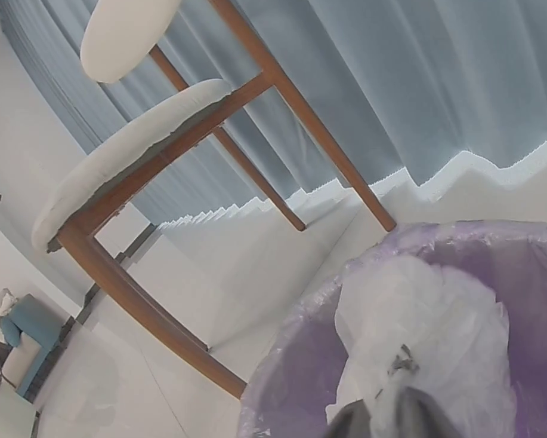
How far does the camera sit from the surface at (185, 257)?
163.3 centimetres

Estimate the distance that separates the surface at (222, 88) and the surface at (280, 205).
46.1 centimetres

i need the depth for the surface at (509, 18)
33.8 centimetres

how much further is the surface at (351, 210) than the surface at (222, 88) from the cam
31.0 centimetres

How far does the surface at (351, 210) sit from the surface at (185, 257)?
109.4 centimetres

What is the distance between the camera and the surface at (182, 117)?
40.0 centimetres

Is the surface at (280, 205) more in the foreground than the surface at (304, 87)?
no

